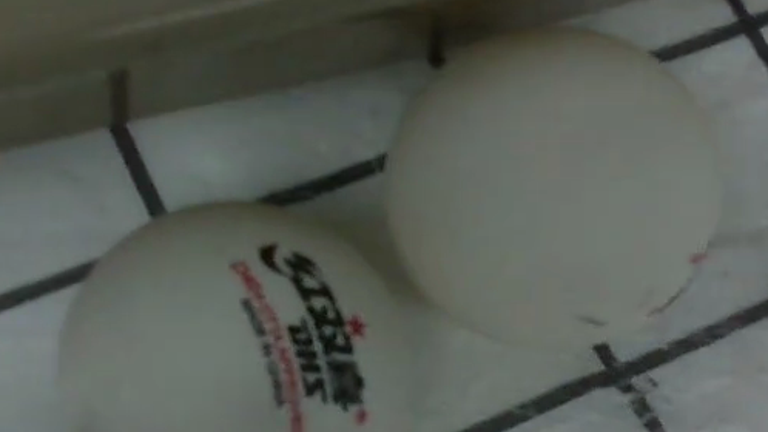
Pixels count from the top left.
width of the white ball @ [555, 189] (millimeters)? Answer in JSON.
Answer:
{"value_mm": 39}
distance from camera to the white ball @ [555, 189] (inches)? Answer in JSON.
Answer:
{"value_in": 6.3}
